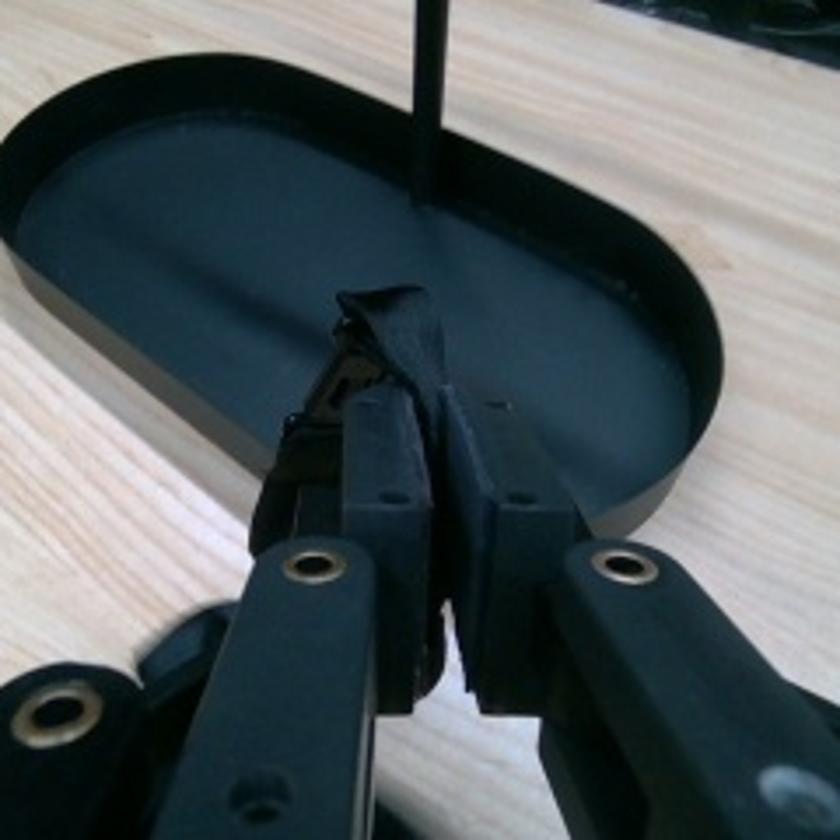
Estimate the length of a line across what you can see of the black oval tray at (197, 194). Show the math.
Real size ~ 29.0 cm
Edges: (1, 150), (690, 445)
Apparent size = sqrt((690 - 1)**2 + (445 - 150)**2) = 749 px
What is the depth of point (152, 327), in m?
0.283
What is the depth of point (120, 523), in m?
0.235
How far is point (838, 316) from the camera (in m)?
0.280
